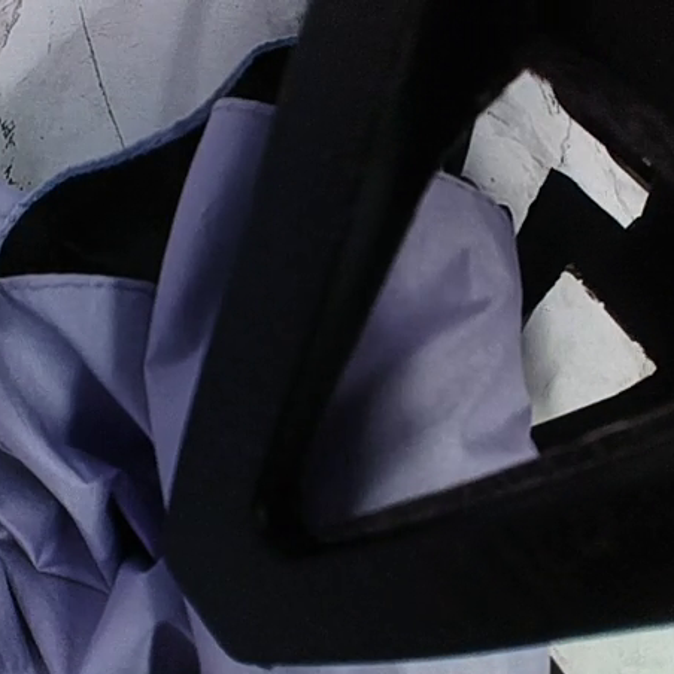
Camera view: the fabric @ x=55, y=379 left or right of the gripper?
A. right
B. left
B.
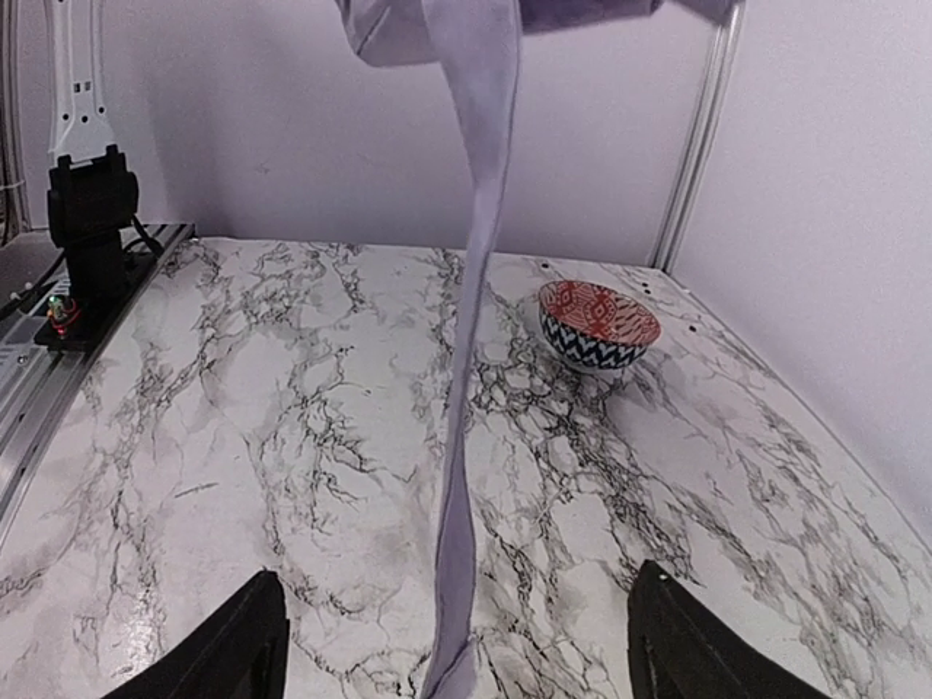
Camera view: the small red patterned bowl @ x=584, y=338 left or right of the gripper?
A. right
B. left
A.
